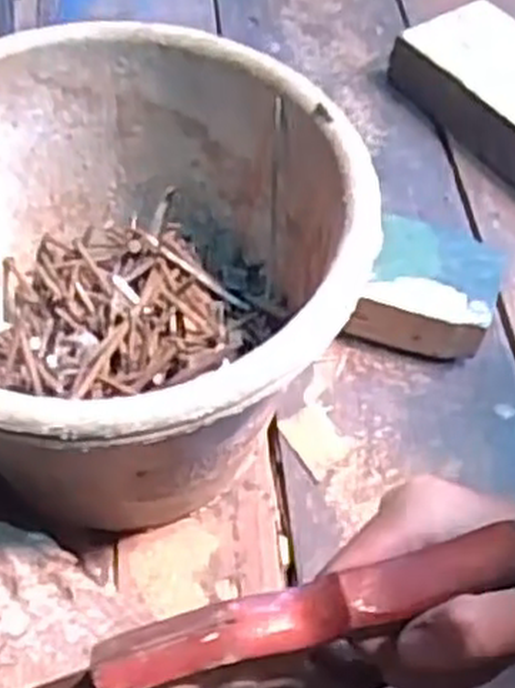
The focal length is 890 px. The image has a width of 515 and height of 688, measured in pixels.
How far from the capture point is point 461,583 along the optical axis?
11.14 inches

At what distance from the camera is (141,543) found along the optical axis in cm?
56.2

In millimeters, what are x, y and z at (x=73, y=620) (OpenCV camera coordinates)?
(-95, 143, 445)

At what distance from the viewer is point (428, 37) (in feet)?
2.762

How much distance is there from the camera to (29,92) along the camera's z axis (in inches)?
21.88

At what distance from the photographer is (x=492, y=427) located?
0.647 metres

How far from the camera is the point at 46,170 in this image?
0.592 meters

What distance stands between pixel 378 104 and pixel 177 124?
341 mm

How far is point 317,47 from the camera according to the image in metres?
0.903

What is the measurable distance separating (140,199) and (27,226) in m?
0.079

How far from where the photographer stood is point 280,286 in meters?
0.565

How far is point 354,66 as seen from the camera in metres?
0.895

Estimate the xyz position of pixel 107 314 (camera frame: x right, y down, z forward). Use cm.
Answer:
(-9.4, -1.7, 56.0)

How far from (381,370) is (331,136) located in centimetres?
21.9

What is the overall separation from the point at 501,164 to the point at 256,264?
0.311 m

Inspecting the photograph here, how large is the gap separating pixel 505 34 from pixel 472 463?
0.423 m

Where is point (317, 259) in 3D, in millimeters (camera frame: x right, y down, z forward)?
(33, -47, 523)

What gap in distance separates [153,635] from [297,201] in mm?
311
